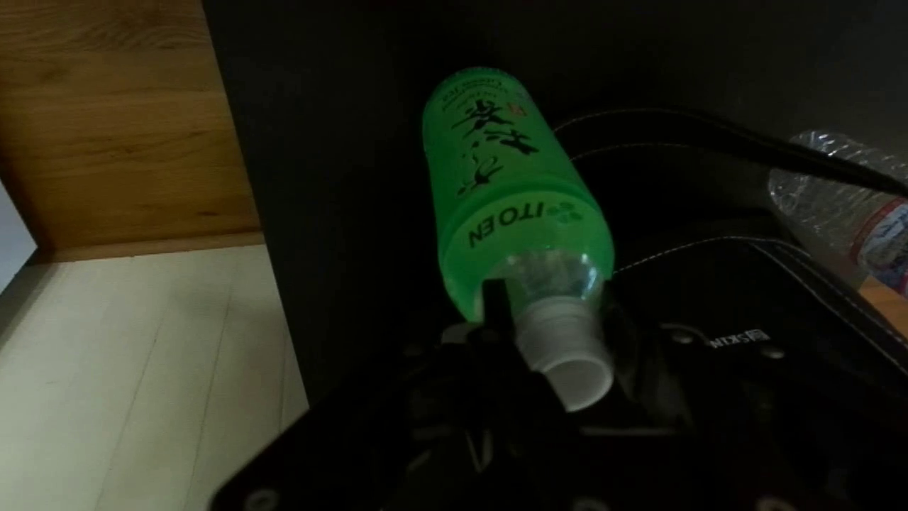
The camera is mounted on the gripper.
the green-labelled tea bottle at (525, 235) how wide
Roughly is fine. The green-labelled tea bottle at (525, 235): about 6 centimeters.
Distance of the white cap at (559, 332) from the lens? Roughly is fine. 15 centimeters, roughly.
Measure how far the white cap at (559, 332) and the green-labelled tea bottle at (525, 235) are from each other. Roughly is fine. approx 4 centimeters
